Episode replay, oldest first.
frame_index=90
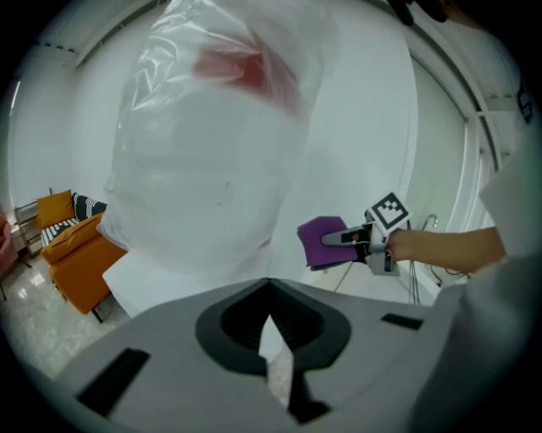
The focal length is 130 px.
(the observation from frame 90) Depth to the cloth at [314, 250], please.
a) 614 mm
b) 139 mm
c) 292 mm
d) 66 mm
c
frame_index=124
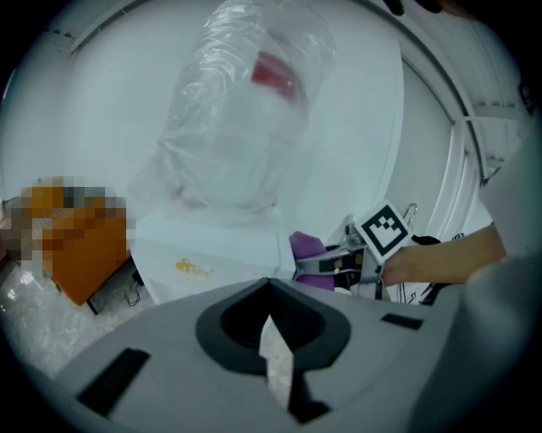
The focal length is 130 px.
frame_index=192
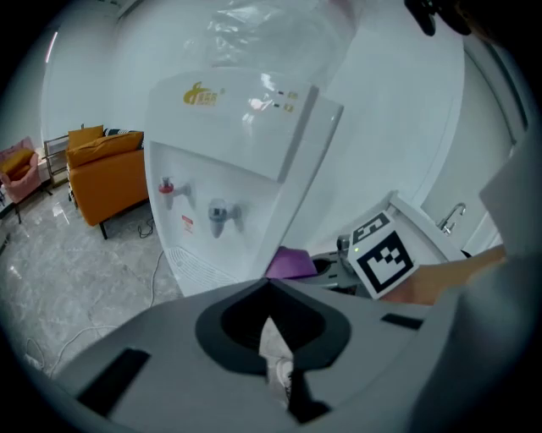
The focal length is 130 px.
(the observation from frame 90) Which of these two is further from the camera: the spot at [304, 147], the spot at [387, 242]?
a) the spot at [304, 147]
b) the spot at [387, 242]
a
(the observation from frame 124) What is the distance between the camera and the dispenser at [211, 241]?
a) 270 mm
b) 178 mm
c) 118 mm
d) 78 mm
b
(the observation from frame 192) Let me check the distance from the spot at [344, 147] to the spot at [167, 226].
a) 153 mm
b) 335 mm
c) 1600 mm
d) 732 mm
d
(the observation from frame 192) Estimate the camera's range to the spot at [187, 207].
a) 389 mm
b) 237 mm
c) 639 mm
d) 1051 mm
b
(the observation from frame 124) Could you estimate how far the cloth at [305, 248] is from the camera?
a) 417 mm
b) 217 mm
b
